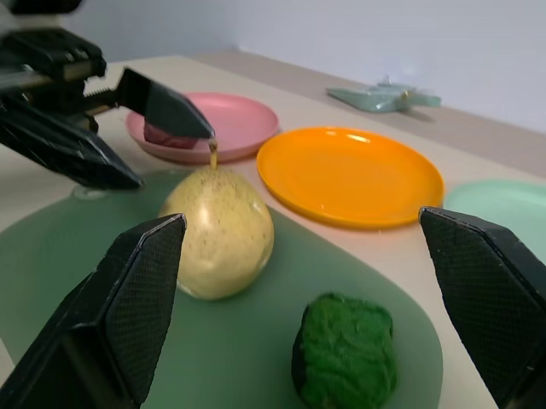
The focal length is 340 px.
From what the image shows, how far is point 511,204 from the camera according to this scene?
34.8 cm

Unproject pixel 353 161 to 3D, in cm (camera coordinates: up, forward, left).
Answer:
(5.1, 40.7, -10.1)

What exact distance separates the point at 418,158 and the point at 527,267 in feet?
1.151

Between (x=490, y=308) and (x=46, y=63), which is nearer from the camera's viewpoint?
(x=490, y=308)

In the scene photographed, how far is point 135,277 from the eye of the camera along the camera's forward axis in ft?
0.218

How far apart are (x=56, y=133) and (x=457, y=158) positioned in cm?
46.0

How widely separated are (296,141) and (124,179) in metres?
0.296

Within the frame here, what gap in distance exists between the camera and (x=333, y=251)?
0.274 metres

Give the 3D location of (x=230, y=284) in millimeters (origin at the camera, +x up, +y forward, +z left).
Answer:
(-47, 200, 23)

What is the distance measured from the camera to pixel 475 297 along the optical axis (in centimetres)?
7.4

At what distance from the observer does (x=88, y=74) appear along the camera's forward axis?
0.641 feet

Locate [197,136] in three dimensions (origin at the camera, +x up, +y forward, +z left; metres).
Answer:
(0.044, 0.222, 0.047)

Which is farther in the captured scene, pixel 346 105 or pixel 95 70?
pixel 346 105

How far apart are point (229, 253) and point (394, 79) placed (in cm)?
62.4

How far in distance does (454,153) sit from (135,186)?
440 millimetres

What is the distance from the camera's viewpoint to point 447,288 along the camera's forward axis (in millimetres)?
86

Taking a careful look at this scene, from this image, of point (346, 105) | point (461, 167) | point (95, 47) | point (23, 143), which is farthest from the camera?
point (346, 105)

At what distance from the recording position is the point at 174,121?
22.1 centimetres

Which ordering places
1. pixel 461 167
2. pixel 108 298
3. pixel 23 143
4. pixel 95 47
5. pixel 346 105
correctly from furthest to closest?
pixel 346 105 > pixel 461 167 > pixel 95 47 > pixel 23 143 > pixel 108 298

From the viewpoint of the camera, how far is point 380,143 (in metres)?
0.420

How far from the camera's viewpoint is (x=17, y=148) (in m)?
0.151

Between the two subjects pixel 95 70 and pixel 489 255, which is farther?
pixel 95 70

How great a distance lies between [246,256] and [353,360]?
80 millimetres
